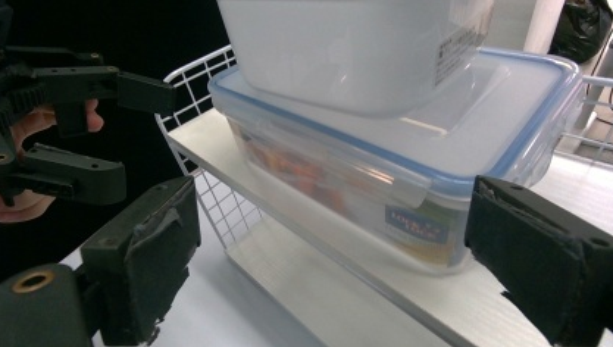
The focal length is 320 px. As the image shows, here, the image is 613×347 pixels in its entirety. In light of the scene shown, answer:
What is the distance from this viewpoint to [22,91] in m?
0.184

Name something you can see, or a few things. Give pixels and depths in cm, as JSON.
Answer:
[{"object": "box", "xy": [404, 180], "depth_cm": 12.5}]

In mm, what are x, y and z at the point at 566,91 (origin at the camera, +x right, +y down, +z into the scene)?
(122, -38, 149)

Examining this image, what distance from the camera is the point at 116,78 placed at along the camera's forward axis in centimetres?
22.1

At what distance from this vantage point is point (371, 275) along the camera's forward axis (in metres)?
0.167

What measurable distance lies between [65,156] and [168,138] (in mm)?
175

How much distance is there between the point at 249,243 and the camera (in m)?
0.434

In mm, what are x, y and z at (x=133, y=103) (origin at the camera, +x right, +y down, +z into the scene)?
(-126, -51, 230)

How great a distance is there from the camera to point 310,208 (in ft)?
0.675

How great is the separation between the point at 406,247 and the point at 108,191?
148 millimetres

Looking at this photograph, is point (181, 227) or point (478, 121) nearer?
point (181, 227)

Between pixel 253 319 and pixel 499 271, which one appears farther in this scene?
pixel 253 319

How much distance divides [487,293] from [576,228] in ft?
0.325

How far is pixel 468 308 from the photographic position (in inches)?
5.70

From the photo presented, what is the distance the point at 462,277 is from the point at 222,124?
241mm

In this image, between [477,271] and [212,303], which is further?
[212,303]

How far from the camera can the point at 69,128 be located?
0.747 feet

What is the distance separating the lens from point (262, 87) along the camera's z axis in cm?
17.6
